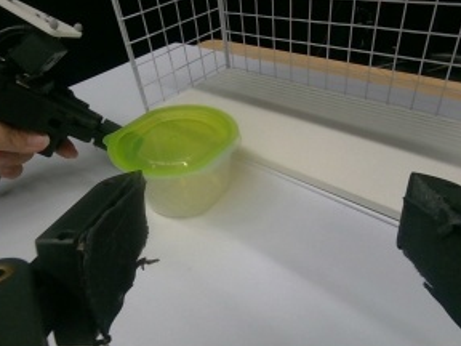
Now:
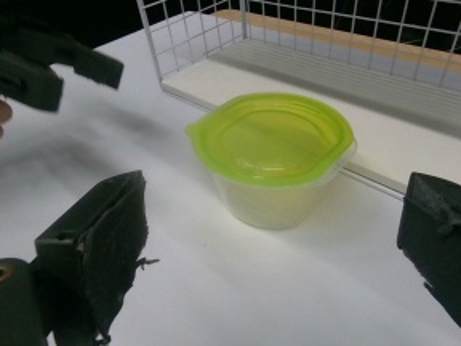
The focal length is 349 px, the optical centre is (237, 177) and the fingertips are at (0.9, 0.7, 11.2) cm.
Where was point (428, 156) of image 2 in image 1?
[399, 175]
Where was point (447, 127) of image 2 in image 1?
[418, 147]
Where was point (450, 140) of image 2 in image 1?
[420, 159]
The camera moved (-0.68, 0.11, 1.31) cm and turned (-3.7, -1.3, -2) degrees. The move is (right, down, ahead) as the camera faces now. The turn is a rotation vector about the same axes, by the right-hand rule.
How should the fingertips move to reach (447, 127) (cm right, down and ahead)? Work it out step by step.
Same point in image 1: (418, 147)
Lens distortion: small
Corrected for the turn = (418, 147) rotated by (3.7, 1.3, 2) degrees = (431, 130)
Shift in x = 431 - 447 = -16 px
Pixels from centre = 431 - 237 = 194 px
Depth = (focal length * move right - pixels from centre * move ahead) / shift = (349 * (-0.68) - 194 * 1.31) / (-16) = (-237.32 - 254.14) / (-16) = -491.46 / (-16) = 30.7 cm
Right of the camera = (x - centre x) * depth / focal length = (447 - 237) * 30.7 / 349 = 18.5 cm
Down from the camera = (y - centre y) * depth / focal length = (127 - 177) * 30.7 / 349 = -4.4 cm
Offset = (right, down, depth) - fingertips = (18.5, -4.4, 30.7) - (0.9, 0.7, 11.2) = (17.6, -5.1, 19.5) cm
Would the fingertips close on that exact spot? no
